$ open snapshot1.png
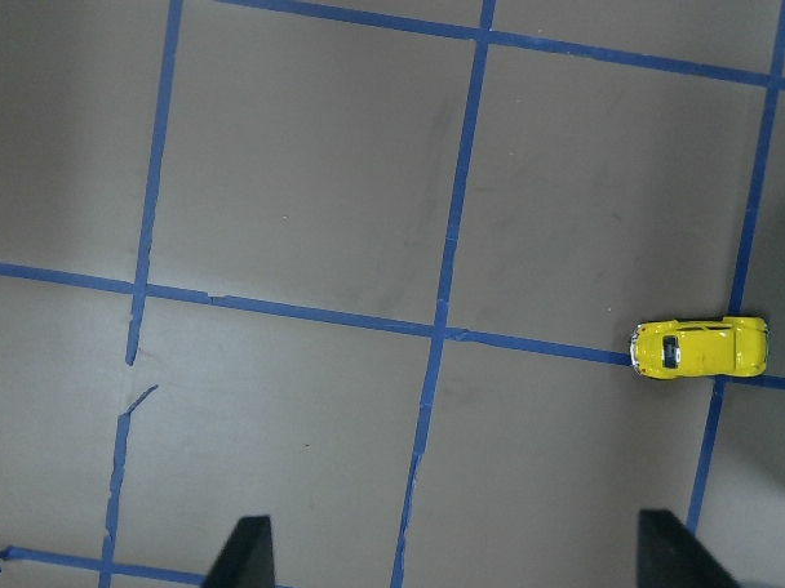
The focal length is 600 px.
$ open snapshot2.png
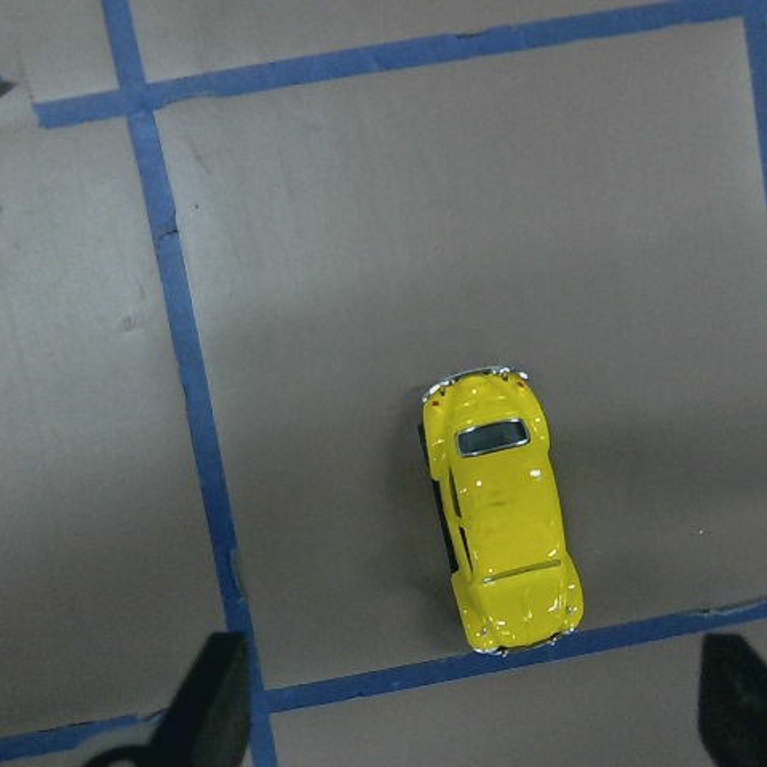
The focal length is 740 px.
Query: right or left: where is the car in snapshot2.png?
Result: right
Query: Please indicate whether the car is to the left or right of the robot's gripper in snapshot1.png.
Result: right
